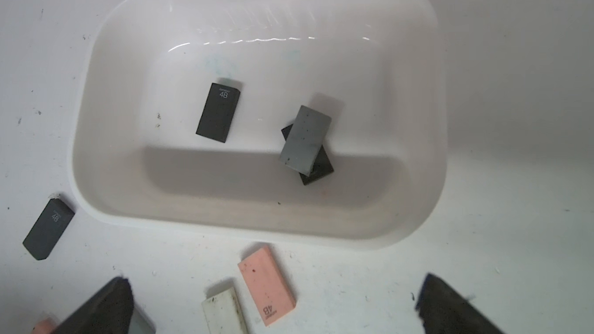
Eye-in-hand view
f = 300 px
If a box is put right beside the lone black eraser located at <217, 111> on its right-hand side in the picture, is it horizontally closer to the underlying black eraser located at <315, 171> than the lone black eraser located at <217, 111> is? Yes
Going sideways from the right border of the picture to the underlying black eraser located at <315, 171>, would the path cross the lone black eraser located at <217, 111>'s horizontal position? No
